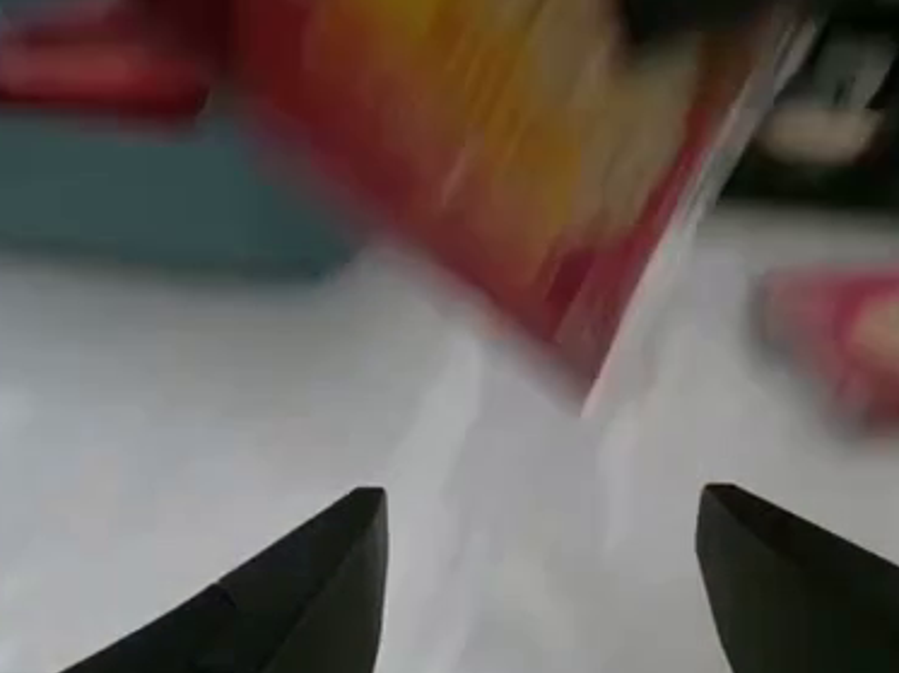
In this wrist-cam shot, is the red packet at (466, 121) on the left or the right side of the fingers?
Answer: left
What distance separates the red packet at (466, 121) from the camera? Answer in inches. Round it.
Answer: 5
